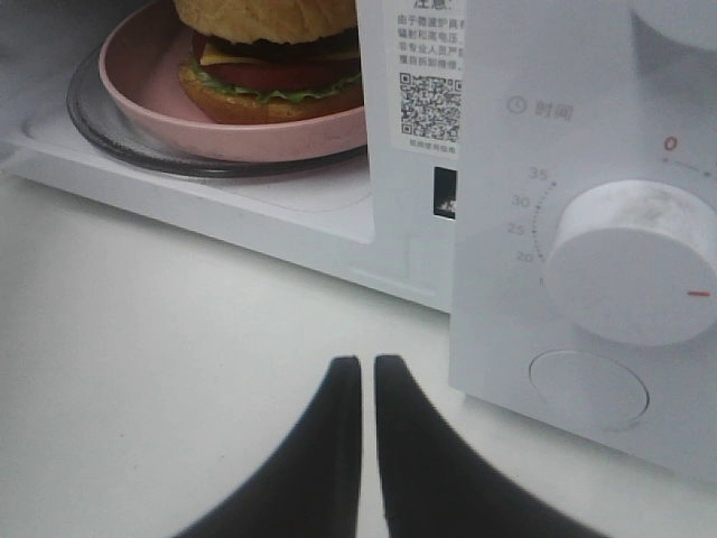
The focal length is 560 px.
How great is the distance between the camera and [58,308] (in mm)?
271

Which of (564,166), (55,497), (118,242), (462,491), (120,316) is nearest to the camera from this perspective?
(462,491)

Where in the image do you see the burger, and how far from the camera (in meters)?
(269,56), 0.273 meters

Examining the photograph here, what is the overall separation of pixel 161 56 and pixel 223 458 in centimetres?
24.1

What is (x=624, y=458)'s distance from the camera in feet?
0.679

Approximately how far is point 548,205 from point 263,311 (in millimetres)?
159

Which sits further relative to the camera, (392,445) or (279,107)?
(279,107)

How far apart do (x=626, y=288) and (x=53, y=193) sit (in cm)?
33.0

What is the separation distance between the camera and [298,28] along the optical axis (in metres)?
0.254

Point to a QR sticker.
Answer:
(431, 109)

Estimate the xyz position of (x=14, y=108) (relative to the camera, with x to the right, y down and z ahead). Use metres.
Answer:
(-0.205, -0.084, 0.336)

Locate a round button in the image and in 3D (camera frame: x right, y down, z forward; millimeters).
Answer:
[588,387], at (72, 44, 178)

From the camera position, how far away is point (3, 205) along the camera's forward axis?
0.335m

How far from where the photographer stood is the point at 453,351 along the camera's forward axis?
0.650 ft

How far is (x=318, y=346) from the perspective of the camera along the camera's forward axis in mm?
246

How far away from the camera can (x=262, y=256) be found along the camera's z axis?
0.293m

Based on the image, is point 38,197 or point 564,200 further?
point 38,197

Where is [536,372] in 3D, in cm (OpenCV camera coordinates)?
(5.8, 4.1, 18.5)

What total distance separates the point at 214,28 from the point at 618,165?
0.669ft

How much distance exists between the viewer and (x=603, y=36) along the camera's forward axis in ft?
0.357
